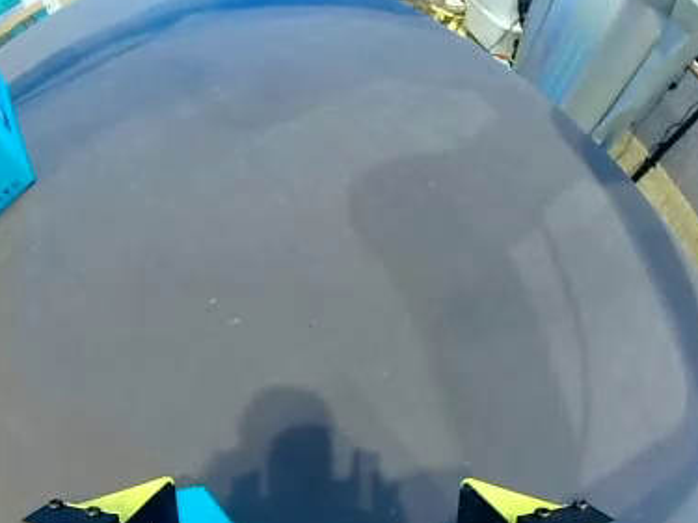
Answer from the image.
The distance between the lens and point column 164, row 496 is 8.5 centimeters.
As the crow flies, point column 583, row 170 to point column 252, row 224 is 42.0 centimeters.
In the real scene, point column 164, row 496 and point column 246, row 82 are separated by 47.8 centimeters, point to point.
The depth gap between point column 252, row 224 and the farther point column 583, row 170 is 9.3 centimeters.
